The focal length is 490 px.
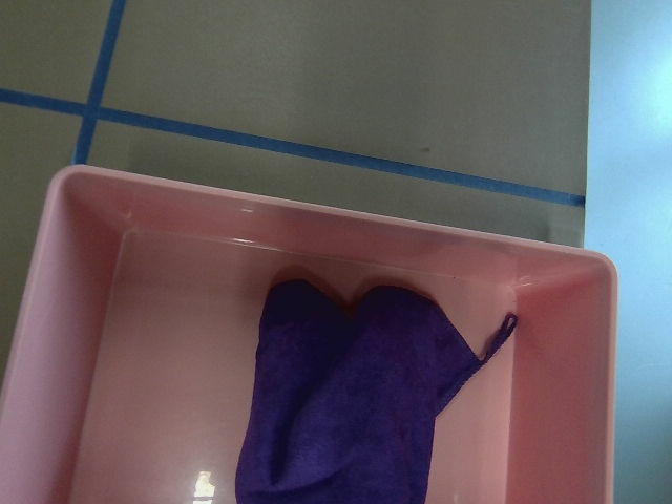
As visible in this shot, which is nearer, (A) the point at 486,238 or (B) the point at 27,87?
(A) the point at 486,238

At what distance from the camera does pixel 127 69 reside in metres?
0.376

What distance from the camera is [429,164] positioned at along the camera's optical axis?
400 mm

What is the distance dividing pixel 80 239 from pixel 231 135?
0.143 m

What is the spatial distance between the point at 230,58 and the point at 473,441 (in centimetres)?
35.3

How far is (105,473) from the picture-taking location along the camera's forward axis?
1.070 feet

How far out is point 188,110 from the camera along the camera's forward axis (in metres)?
0.378

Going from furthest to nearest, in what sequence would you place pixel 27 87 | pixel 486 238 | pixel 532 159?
pixel 532 159, pixel 27 87, pixel 486 238

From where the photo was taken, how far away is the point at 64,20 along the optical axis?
1.232 ft

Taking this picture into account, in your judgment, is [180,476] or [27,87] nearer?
[180,476]

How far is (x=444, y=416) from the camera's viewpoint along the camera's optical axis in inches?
14.36

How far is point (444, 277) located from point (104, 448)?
0.898 feet

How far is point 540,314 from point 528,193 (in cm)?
10.8

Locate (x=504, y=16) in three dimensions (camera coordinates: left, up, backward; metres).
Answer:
(-0.149, 0.209, -0.433)

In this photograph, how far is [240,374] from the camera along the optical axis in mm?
349

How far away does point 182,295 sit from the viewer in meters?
0.351

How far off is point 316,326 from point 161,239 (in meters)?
0.131

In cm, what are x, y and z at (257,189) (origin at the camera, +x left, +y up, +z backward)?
(6.2, 4.7, -37.6)

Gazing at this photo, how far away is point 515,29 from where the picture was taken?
1.419ft

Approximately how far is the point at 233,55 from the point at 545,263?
285 mm

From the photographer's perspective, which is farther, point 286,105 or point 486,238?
point 286,105

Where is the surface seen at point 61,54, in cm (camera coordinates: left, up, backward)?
(21.2, 15.1, -37.1)

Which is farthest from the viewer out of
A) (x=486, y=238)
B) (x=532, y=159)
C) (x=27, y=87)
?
(x=532, y=159)
